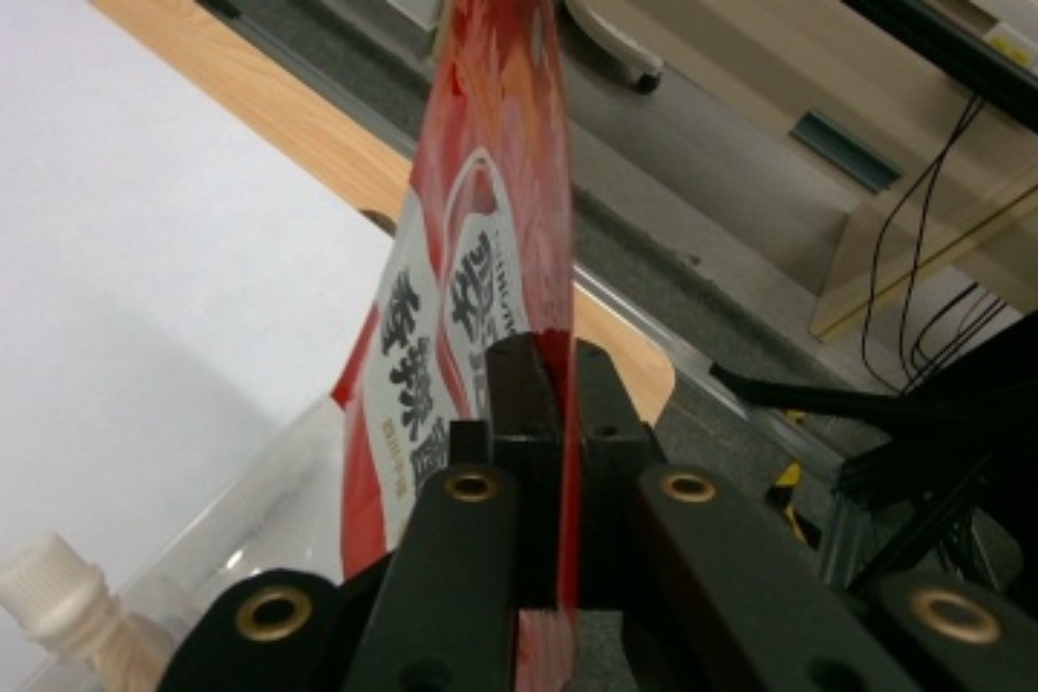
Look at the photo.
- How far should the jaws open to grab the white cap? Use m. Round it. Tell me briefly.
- Somewhere near 0.02 metres.
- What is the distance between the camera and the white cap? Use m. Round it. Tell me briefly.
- Maybe 0.14 metres.
